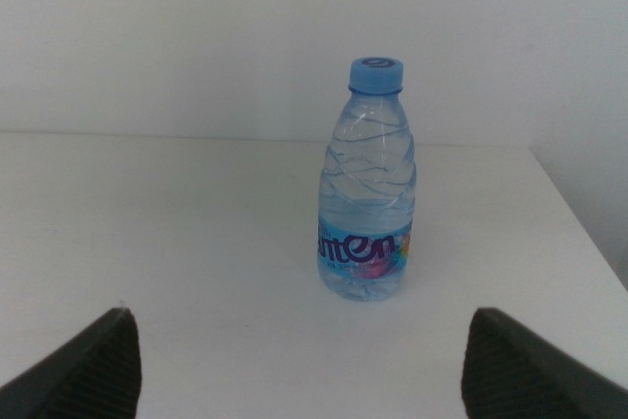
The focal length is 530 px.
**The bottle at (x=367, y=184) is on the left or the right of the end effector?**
Right.

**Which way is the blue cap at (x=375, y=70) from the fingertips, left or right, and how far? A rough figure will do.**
Right by 5 cm.

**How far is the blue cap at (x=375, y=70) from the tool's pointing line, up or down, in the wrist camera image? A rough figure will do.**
Up by 4 cm.

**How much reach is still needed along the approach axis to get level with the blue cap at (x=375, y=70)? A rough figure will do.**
22 cm.

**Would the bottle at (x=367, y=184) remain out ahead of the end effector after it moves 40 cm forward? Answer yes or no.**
No.

